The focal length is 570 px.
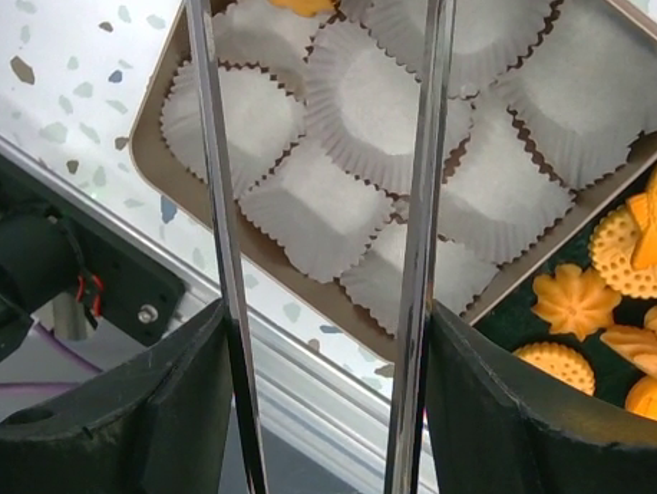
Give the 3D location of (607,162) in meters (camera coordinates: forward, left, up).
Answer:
(0.228, -0.114, 0.034)

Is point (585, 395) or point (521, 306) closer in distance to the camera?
point (585, 395)

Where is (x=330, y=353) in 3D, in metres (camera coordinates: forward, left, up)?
(0.372, -0.001, -0.070)

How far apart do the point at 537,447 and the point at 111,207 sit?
36.0 centimetres

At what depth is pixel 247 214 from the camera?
300 mm

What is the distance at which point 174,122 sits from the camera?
0.29 meters

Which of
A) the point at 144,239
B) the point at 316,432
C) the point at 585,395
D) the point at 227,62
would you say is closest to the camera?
the point at 585,395

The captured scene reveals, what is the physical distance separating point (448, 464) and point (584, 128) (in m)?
0.17

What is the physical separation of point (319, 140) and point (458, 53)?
75 mm

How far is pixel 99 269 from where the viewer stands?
39.2 cm

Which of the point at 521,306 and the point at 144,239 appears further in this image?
the point at 144,239

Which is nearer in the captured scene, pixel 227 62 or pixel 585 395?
pixel 585 395

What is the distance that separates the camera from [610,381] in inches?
12.01

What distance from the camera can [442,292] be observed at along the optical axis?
293 millimetres

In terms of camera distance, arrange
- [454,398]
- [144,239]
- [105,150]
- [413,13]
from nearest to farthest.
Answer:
[454,398]
[413,13]
[105,150]
[144,239]

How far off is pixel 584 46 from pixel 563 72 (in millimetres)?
12

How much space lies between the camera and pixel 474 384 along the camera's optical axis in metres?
0.09

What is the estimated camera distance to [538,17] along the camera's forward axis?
219 millimetres

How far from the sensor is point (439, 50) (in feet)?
0.44

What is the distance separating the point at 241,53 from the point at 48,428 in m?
0.24

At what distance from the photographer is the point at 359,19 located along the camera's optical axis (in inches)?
9.55

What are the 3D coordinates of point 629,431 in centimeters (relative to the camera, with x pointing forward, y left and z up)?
(6.3, -3.4, -2.1)

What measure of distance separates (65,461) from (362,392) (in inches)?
13.32
